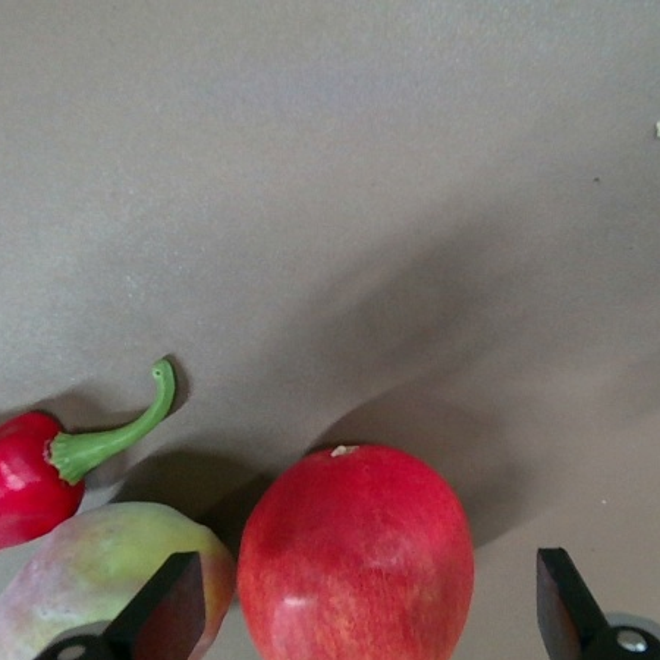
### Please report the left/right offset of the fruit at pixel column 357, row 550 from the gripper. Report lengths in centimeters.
Left by 0.3cm

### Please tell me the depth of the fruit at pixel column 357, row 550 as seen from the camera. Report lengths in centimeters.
About 15.3cm

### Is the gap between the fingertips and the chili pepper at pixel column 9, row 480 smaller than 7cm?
No

